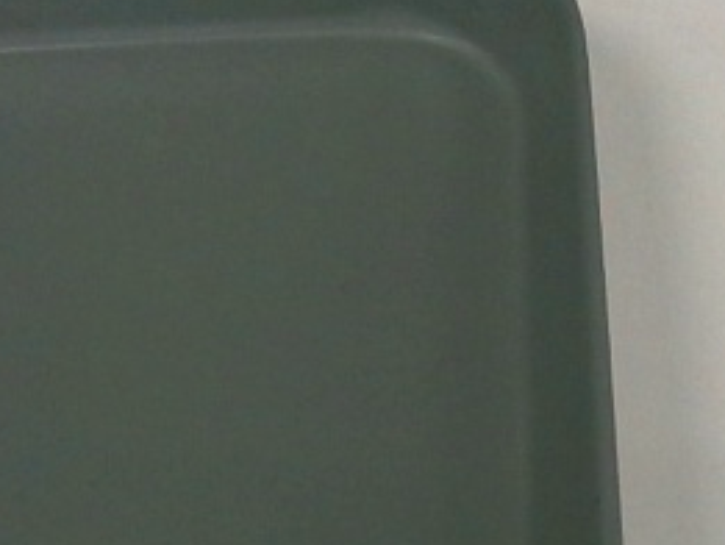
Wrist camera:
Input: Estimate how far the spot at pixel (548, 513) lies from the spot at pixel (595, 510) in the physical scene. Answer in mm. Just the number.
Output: 7
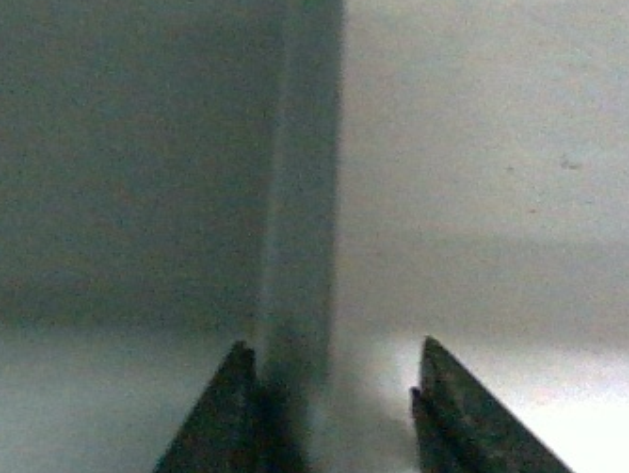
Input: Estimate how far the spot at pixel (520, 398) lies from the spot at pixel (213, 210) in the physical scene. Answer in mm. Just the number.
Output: 53
